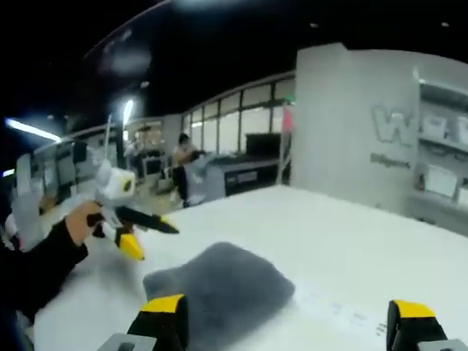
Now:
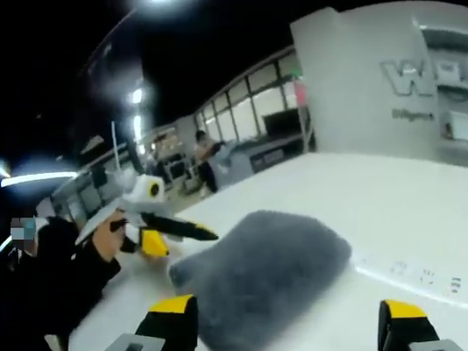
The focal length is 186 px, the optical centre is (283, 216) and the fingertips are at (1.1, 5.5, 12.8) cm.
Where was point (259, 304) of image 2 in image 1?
[219, 320]
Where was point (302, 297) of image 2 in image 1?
[252, 319]
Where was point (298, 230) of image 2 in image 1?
[256, 266]
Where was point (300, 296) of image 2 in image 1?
[250, 318]
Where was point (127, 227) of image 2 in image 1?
[104, 225]
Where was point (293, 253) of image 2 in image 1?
[248, 286]
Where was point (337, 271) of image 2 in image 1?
[282, 304]
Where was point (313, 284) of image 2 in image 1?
[261, 312]
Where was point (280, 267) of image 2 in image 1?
[237, 294]
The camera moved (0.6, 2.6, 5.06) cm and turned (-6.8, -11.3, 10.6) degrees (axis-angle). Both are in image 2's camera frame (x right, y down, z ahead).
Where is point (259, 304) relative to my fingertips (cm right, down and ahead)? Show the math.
Match in image 1: (219, 320)
Lens distortion: too large to triangulate
Estimated depth: about 15.1 cm
Right of the camera: about -2.1 cm
Down from the camera: about 7.8 cm
Offset = (right, down, depth) - fingertips = (-2.1, 7.8, 15.1) - (1.1, 5.5, 12.8) = (-3.2, 2.3, 2.3) cm
If I closed now, would that point be between the fingertips? no
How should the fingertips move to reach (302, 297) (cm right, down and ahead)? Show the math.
Match in image 1: (252, 319)
Lens distortion: too large to triangulate
Estimated depth: about 16.7 cm
Right of the camera: about 1.9 cm
Down from the camera: about 7.8 cm
Offset = (right, down, depth) - fingertips = (1.9, 7.8, 16.7) - (1.1, 5.5, 12.8) = (0.8, 2.3, 3.9) cm
If I closed now, would that point be between the fingertips? no
